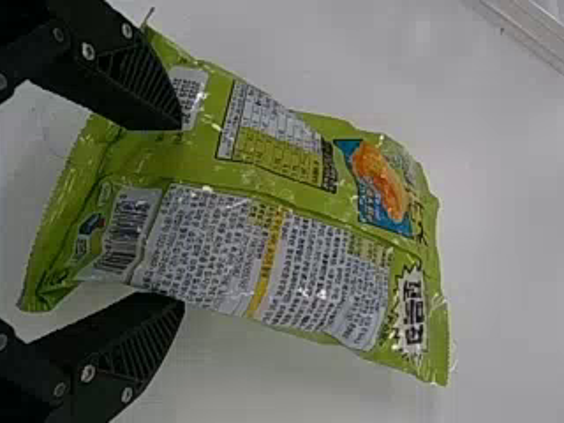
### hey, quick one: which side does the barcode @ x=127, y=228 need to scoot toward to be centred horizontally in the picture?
right

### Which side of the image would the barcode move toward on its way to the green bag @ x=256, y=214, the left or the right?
right

